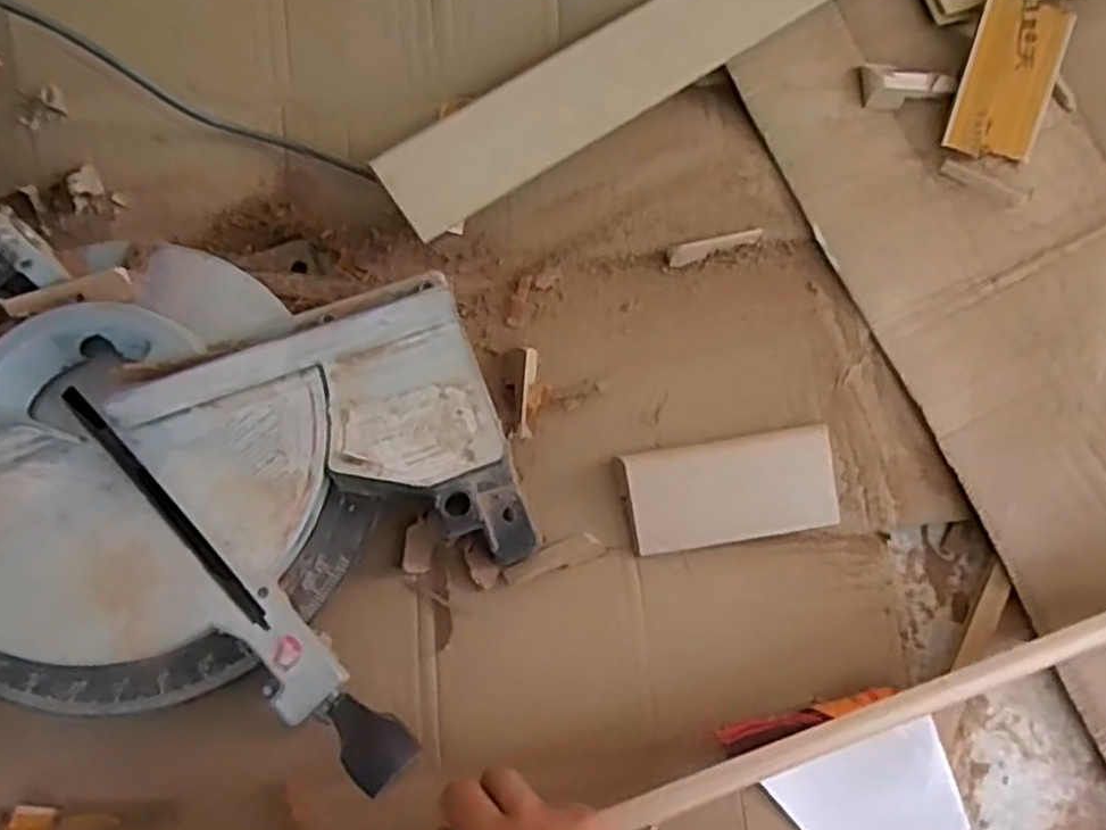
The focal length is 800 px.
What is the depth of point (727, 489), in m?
0.527
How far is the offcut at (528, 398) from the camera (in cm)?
55.7
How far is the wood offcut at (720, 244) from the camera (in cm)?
57.8
